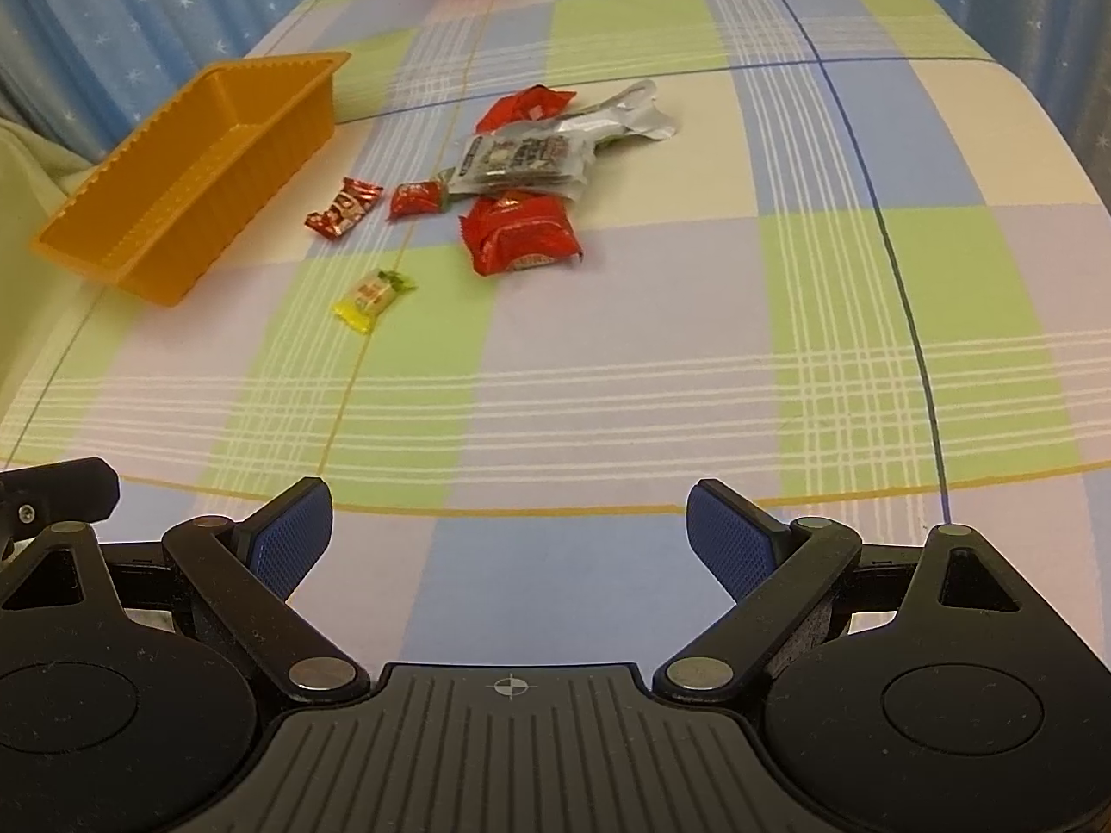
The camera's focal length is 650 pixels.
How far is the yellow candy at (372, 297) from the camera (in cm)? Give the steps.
Physical span ≈ 4.4 cm
Edge pixels: (346, 324), (398, 272)
Apparent span = √((398 − 346)² + (324 − 272)²) = 74 px
Distance from the camera = focal length × physical span ÷ apparent span = 650 × 4.4 ÷ 74 = 38.6 cm
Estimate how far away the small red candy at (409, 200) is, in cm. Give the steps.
Physical span ≈ 3.9 cm
Edge pixels: (389, 204), (446, 194)
Apparent span = √((446 − 389)² + (204 − 194)²) = 58 px
Distance from the camera = focal length × physical span ÷ apparent span = 650 × 3.9 ÷ 58 = 43.7 cm
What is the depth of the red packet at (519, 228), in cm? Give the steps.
Physical span ≈ 6.0 cm
Edge pixels: (463, 239), (569, 220)
Apparent span = √((569 − 463)² + (239 − 220)²) = 108 px
Distance from the camera = focal length × physical span ÷ apparent span = 650 × 6.0 ÷ 108 = 36.1 cm
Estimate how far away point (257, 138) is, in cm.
43.5
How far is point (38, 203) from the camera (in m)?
1.128
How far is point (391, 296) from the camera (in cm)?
37.6
